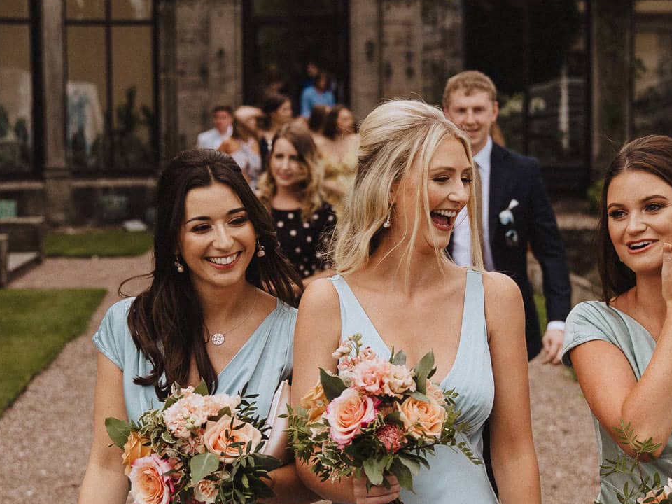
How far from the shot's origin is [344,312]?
3128mm

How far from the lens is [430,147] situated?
3066mm

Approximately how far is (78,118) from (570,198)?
28.2 feet

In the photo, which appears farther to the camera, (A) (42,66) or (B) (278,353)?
(A) (42,66)

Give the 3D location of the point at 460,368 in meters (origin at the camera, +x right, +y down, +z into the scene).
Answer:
(0.27, 0.25, 3.06)

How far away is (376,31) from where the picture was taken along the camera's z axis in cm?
2312

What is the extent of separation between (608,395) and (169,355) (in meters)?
1.01

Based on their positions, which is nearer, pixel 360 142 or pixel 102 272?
pixel 360 142

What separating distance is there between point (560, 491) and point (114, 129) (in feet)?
59.2

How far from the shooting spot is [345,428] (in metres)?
2.69

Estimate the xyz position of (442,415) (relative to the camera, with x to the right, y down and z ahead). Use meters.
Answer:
(0.21, 0.32, 2.73)

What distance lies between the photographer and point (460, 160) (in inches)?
123

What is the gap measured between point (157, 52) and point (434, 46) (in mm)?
4935

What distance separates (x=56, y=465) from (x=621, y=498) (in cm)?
634

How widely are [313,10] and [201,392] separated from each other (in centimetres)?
2100

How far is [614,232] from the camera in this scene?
3073 mm

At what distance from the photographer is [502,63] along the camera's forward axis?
2450cm

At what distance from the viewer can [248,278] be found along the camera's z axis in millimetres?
3484

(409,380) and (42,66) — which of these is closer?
(409,380)

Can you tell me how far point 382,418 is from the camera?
2701mm

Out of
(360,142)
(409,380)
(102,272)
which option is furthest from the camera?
(102,272)

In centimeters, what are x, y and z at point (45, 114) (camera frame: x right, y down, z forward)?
(-489, -231, 2434)

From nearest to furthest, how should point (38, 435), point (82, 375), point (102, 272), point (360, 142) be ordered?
1. point (360, 142)
2. point (38, 435)
3. point (82, 375)
4. point (102, 272)
